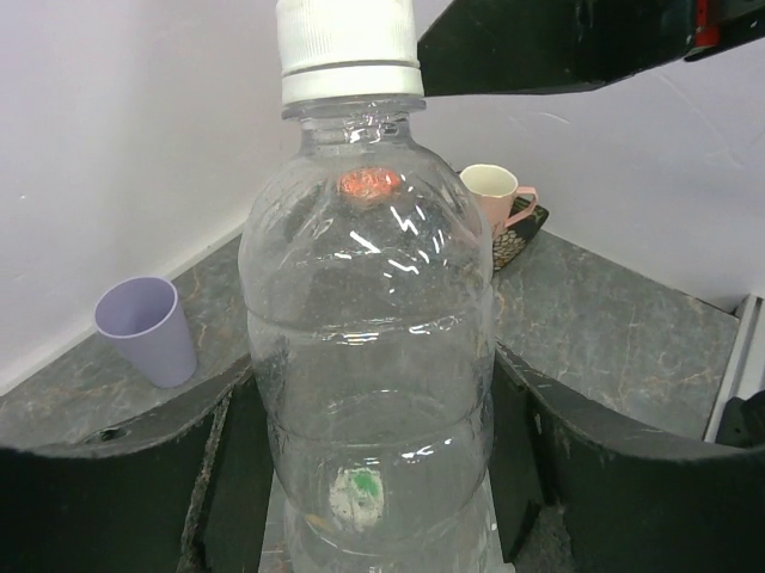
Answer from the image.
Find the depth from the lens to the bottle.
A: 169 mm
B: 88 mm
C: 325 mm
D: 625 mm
B
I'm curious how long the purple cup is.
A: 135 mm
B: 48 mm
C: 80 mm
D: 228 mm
A
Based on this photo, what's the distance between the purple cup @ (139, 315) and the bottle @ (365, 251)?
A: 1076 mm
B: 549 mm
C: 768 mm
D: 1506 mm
B
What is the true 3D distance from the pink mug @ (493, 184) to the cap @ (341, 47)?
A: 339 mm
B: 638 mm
B
